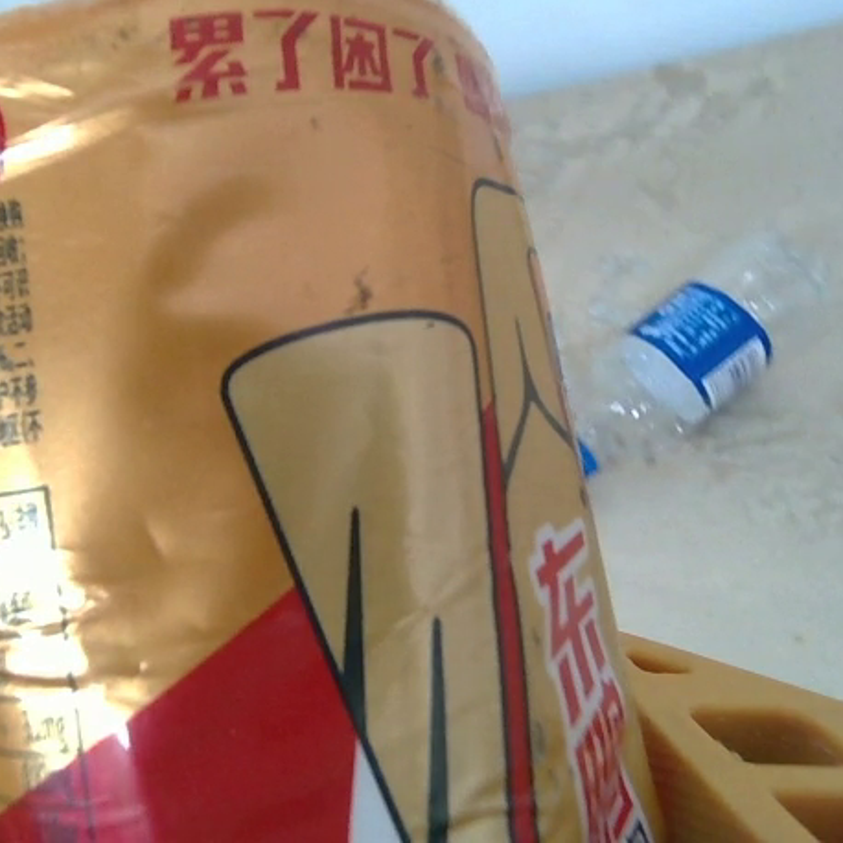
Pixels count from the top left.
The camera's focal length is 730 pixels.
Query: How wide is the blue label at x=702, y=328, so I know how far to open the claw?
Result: 5.3 cm
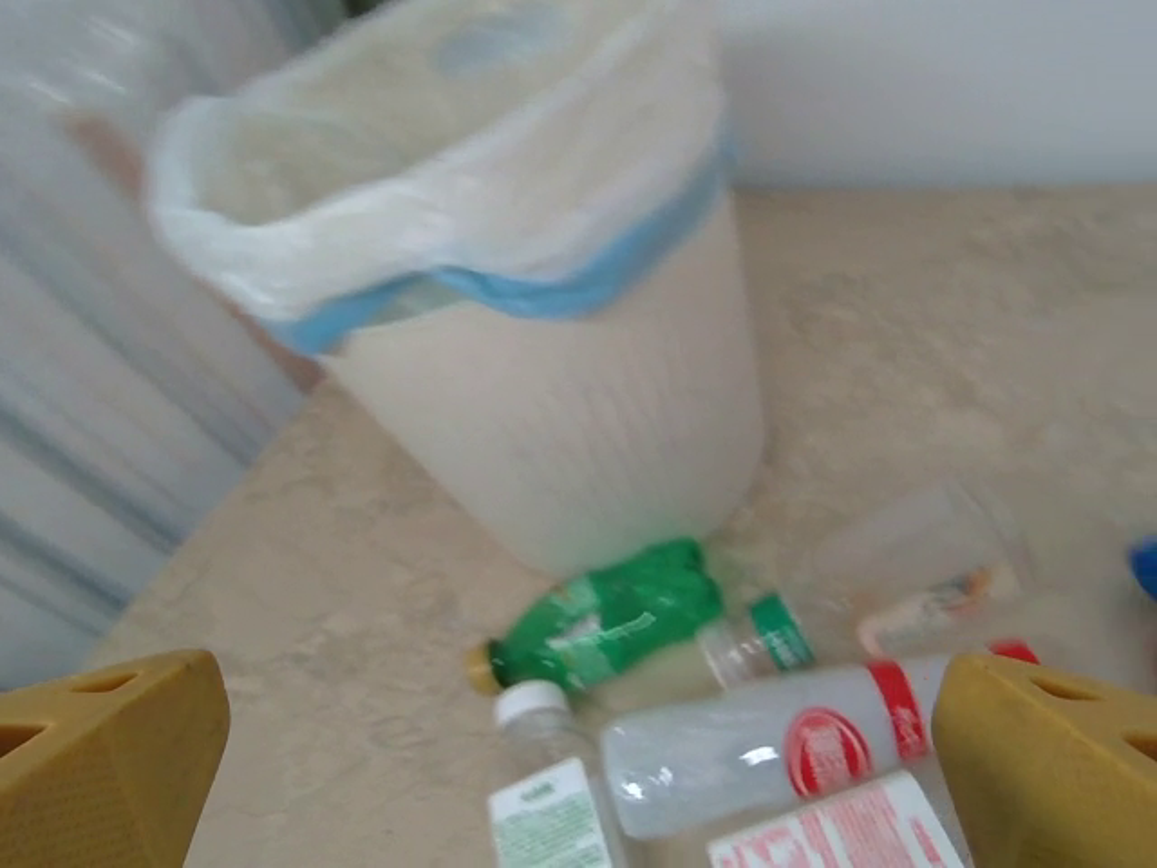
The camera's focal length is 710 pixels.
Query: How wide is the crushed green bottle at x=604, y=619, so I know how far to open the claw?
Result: 6.3 cm
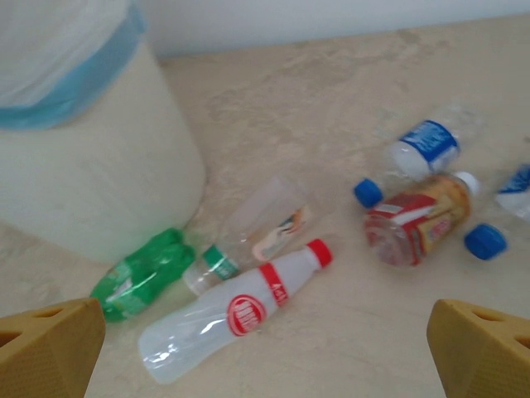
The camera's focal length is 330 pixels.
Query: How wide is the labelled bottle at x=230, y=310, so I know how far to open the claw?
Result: 5.2 cm
